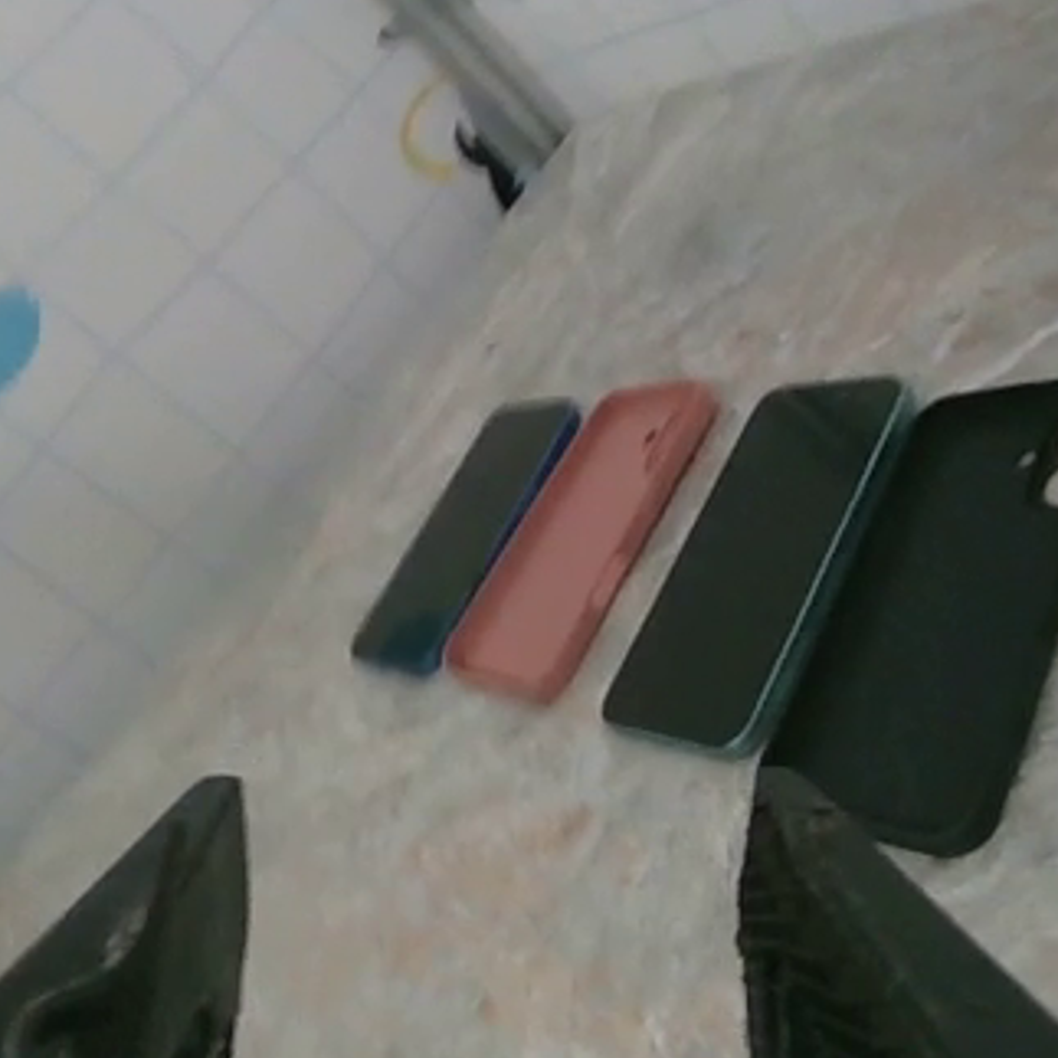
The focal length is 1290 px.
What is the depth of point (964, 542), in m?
0.381
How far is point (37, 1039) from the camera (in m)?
0.059
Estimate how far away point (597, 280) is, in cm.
69.6
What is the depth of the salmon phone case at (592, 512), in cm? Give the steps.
Physical span: about 15.0 cm
Endpoints: (495, 690), (663, 385)
Span in pixels = sqrt((663 - 495)^2 + (690 - 385)^2) = 348 px
Distance = focal length * physical span / span in pixels = 1290 * 15.0 / 348 = 55.6 cm
